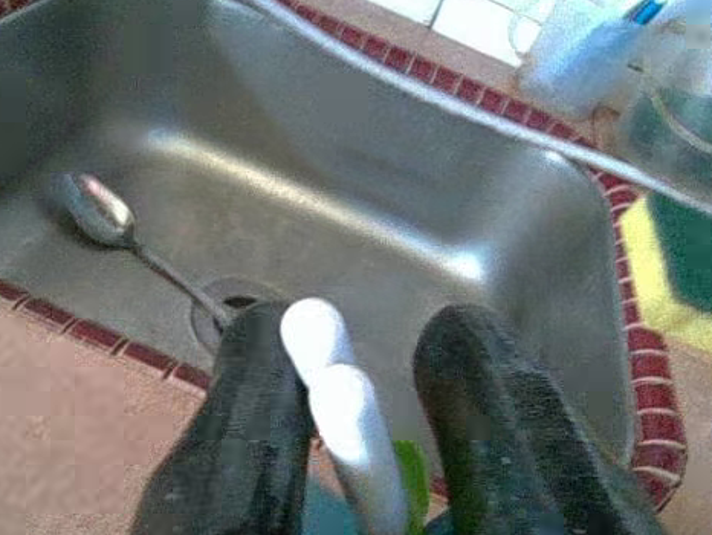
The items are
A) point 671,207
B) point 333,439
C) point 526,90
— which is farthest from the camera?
point 526,90

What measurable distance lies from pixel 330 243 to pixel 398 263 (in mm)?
59

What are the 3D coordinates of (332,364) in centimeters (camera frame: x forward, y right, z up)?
(7.6, -0.3, -1.2)

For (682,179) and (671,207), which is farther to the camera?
(682,179)

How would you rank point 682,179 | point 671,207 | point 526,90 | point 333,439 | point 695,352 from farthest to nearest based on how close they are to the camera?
point 526,90
point 682,179
point 671,207
point 695,352
point 333,439

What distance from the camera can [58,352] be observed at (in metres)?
0.200

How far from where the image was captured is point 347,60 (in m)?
0.436

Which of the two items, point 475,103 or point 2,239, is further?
point 475,103

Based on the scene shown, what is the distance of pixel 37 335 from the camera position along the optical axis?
0.662ft

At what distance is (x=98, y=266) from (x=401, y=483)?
1.253 ft

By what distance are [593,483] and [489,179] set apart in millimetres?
428

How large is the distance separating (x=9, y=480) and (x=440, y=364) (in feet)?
0.478

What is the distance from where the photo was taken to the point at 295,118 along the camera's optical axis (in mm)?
483

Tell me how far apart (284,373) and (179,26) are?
43.3cm

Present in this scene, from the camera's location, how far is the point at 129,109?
1.538 ft

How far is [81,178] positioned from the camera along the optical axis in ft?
1.424

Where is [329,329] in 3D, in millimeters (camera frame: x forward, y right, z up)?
(79, -4, -8)

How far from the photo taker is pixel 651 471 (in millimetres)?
262

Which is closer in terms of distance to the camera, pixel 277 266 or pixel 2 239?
pixel 2 239

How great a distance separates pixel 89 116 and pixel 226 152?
0.359 feet

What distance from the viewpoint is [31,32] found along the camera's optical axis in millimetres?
359

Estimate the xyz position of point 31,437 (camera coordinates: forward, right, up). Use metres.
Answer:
(0.178, -0.098, -0.051)

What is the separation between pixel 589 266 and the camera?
0.402m
